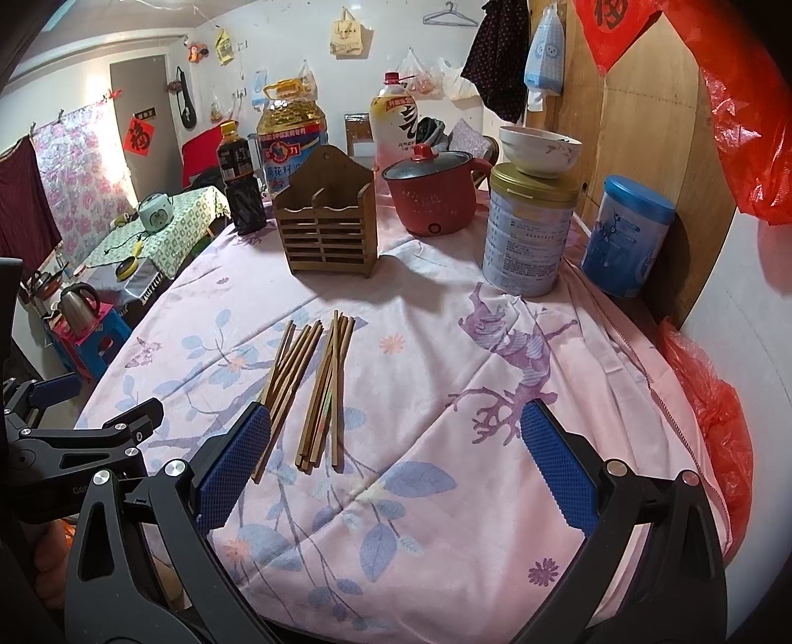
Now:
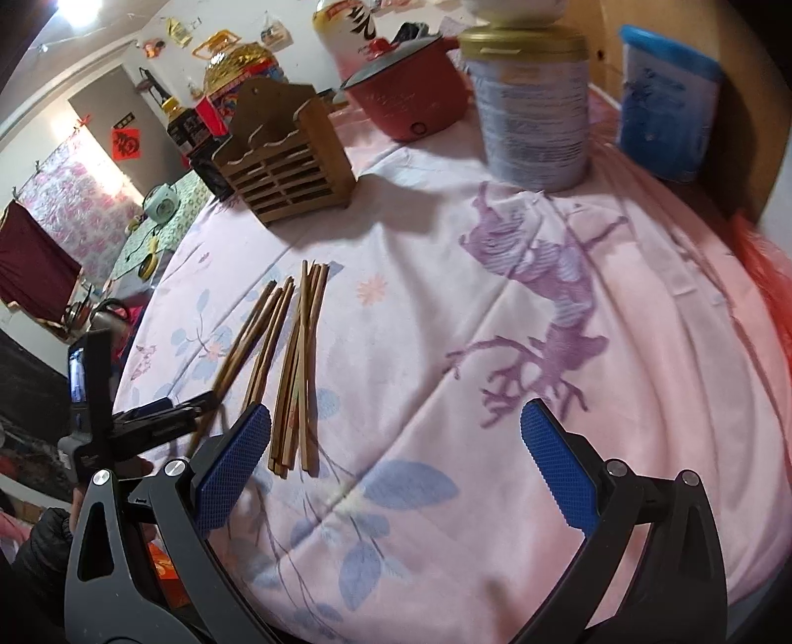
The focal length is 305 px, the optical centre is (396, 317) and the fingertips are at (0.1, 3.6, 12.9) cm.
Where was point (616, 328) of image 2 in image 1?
[564, 389]
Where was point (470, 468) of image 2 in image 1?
[465, 469]
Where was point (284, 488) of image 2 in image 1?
[309, 482]
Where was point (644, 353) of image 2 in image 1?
[582, 406]
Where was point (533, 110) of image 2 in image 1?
[529, 238]
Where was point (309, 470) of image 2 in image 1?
[337, 466]
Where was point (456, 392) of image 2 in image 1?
[454, 419]
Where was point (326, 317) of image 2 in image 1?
[353, 356]
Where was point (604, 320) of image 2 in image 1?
[556, 383]
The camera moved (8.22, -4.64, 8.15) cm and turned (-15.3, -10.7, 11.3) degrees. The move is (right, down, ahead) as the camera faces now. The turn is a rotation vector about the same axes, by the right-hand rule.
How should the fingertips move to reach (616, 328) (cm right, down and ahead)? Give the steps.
Same point in image 1: (564, 389)
Lens distortion: too large to triangulate
Estimated depth ≈ 17.6 cm
Right of the camera ≈ 15.6 cm
Down from the camera ≈ 0.8 cm
From the fingertips = (right, down, depth) - fingertips = (15.6, 0.8, 17.6) - (0.1, 3.6, 12.9) = (15.5, -2.8, 4.7) cm
If I closed now, would that point be between the fingertips? no
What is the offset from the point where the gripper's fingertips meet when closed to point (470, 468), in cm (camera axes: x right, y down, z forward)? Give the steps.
Same point in image 1: (465, 469)
Lens distortion: large, but it mostly cancels out here
With the camera's turn undone = (465, 469) rotated by (15.3, 10.7, -11.3) degrees = (540, 363)
Disparity in y = 363 - 468 = -105 px
Pixels from centre = 363 - 317 = 46 px
Depth = (focal length * move down - pixels from centre * move ahead) / disparity = (305 * (-4.64) - 46 * 8.15) / (-105) = (-1415.2 - 374.9) / (-105) = -1790.1 / (-105) = 17.0 cm
Right of the camera ≈ 4.6 cm
Down from the camera ≈ 9.4 cm
From the fingertips = (right, down, depth) - fingertips = (4.6, 9.4, 17.0) - (0.1, 3.6, 12.9) = (4.5, 5.8, 4.1) cm
If I closed now, would that point be between the fingertips? no
